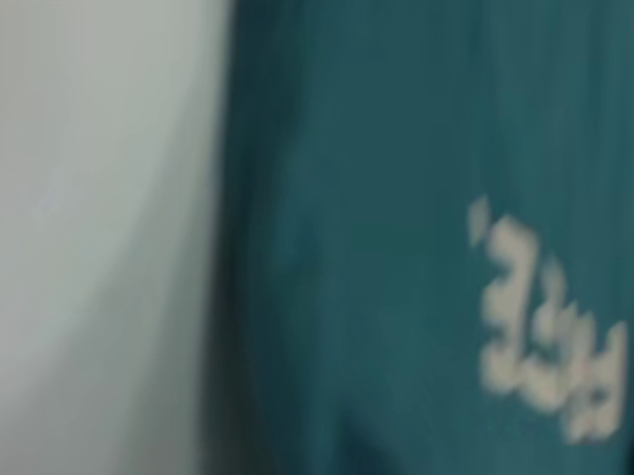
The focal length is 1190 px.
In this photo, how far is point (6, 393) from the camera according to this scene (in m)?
0.19

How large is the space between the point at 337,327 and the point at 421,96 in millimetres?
82

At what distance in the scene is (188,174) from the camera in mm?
235

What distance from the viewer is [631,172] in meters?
0.51

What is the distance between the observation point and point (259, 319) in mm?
248

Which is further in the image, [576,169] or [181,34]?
[576,169]

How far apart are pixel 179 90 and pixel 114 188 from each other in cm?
2.9

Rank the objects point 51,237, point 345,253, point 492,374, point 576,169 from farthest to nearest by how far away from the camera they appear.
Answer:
point 576,169, point 492,374, point 345,253, point 51,237

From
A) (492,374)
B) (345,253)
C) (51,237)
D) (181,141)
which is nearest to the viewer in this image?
(51,237)

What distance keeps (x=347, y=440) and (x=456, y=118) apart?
0.12m

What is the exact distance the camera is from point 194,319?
234mm

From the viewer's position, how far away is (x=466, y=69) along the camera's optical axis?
0.35m

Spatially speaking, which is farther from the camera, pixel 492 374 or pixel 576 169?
pixel 576 169

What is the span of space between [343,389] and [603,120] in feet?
0.81

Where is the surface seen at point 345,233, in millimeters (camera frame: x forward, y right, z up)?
(277, 7, 1)

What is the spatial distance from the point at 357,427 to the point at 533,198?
0.15 m

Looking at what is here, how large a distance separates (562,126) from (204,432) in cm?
23.9

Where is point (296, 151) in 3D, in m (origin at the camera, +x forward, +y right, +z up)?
(0.260, -0.004, 0.019)

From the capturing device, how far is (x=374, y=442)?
0.28m

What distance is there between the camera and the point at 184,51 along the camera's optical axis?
0.774 feet

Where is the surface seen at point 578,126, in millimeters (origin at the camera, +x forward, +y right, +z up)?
(449, 97, 41)

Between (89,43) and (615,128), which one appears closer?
(89,43)

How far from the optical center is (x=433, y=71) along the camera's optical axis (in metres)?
0.33
